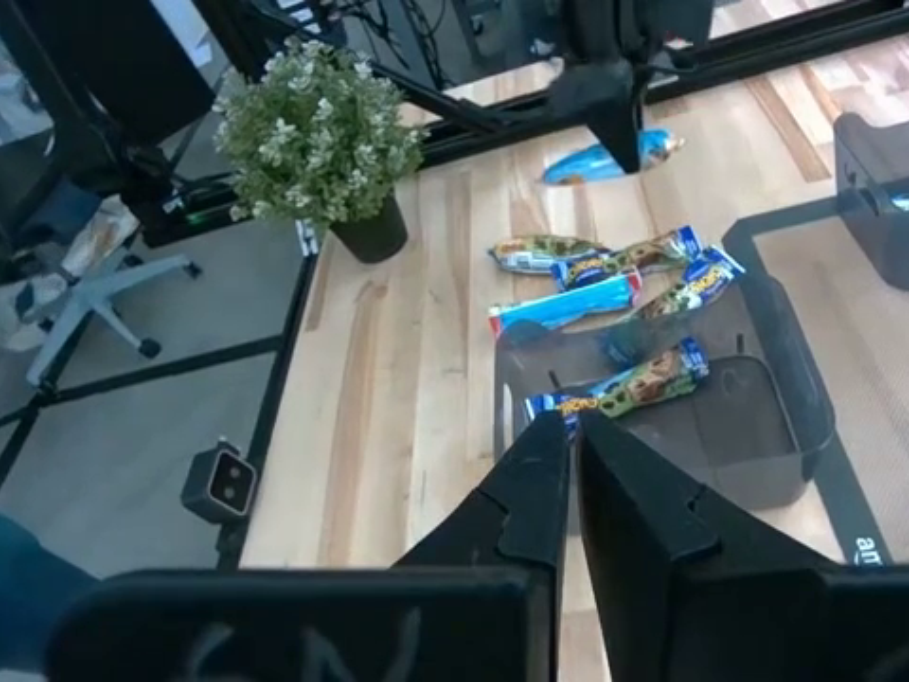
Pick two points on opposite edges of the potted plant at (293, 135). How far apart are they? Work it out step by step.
Real size ≈ 17.4 cm
Edge pixels: (219, 110), (405, 173)
Apparent size = √((405 - 219)² + (173 - 110)²) = 196 px
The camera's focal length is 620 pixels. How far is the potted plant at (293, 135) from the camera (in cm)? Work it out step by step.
Distance from the camera = focal length × real size / apparent size = 620 × 17.4 / 196 = 55.0 cm
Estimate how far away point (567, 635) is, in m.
0.375
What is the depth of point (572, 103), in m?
0.418
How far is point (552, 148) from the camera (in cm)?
71.5
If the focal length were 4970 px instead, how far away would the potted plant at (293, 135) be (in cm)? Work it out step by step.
Distance from the camera = focal length × real size / apparent size = 4970 × 17.4 / 196 = 441.2 cm
